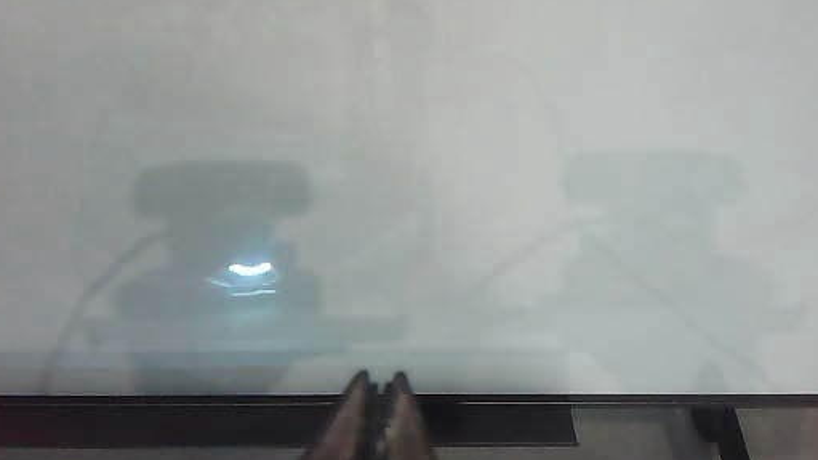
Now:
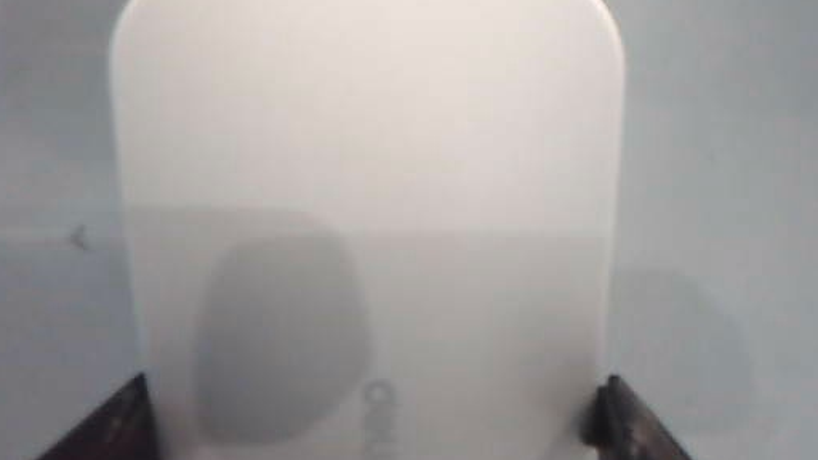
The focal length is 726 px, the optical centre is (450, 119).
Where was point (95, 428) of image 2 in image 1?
on the gripper
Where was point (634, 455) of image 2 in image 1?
on the gripper
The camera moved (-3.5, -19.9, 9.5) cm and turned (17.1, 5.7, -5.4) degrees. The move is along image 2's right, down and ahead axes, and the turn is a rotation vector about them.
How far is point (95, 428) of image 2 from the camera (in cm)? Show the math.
In image 1: it moves with the camera, so can't triangulate
Estimated depth ≈ 8.8 cm
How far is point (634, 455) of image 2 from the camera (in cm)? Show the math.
In image 1: it moves with the camera, so can't triangulate
Estimated depth ≈ 9.3 cm
